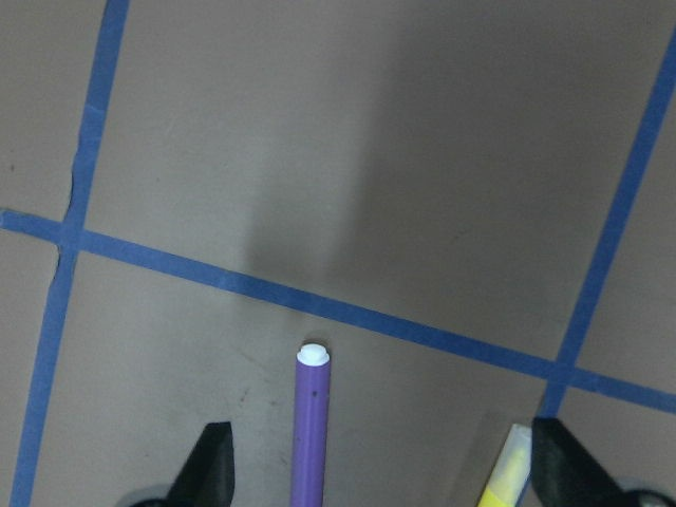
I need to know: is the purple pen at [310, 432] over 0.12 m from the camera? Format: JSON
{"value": true}
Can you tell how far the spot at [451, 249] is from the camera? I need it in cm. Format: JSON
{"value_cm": 22.8}
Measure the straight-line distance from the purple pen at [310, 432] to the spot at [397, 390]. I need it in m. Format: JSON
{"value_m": 0.047}
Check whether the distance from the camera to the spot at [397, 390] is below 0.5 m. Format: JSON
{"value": true}
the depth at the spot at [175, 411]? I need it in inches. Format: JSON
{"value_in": 9.5}
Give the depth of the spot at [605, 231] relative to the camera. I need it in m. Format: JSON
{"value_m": 0.228}
